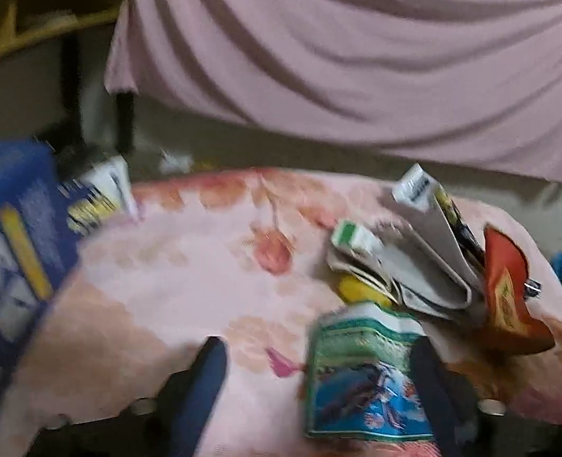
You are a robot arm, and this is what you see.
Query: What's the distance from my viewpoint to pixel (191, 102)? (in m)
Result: 0.945m
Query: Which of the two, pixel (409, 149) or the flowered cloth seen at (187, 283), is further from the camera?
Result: pixel (409, 149)
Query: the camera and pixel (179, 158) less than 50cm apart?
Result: no
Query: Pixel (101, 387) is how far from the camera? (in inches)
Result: 4.4in
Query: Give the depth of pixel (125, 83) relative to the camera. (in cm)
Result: 92.9cm
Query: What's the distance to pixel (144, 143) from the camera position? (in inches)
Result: 47.0in
